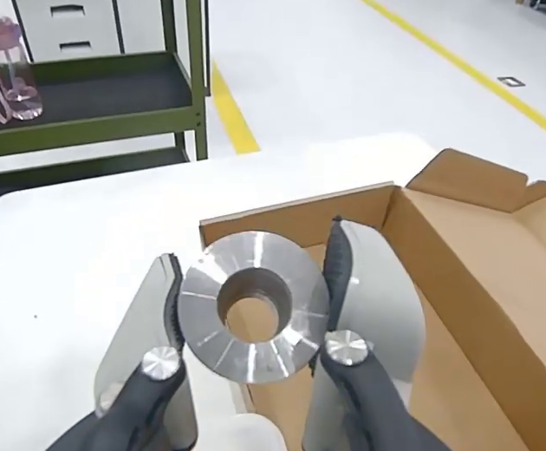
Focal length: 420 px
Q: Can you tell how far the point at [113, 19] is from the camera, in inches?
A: approx. 69.1 inches
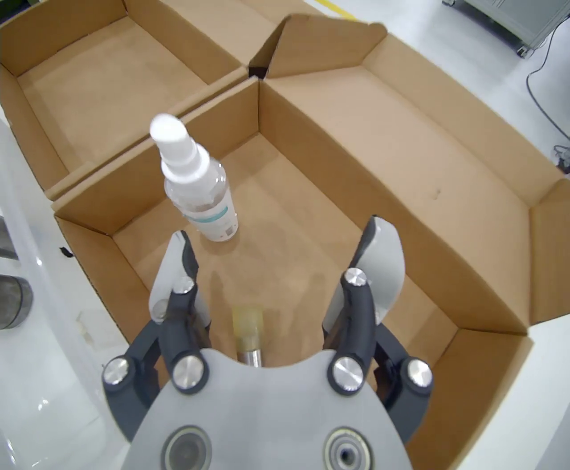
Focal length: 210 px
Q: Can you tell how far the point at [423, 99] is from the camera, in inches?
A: approx. 11.0 inches
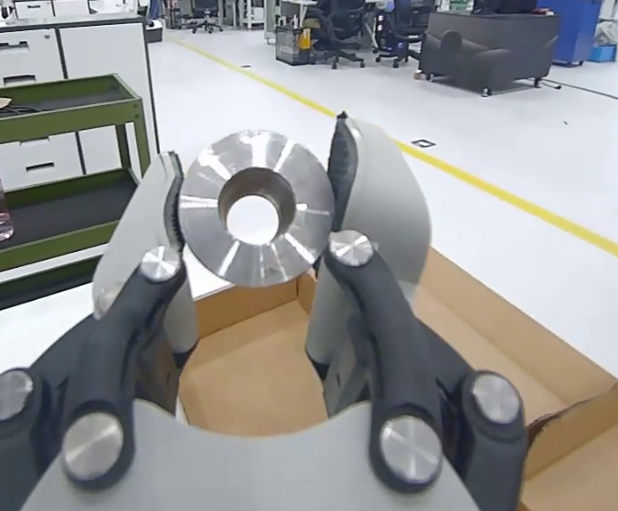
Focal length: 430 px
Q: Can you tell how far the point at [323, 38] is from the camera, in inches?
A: approx. 170.2 inches
